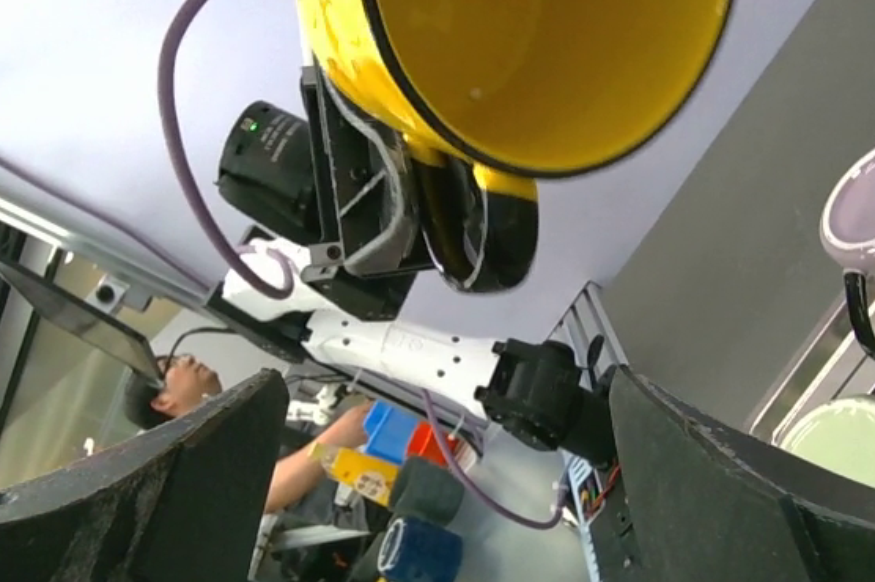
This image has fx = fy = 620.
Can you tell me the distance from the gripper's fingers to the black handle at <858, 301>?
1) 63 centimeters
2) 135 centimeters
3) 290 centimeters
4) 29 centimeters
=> 4)
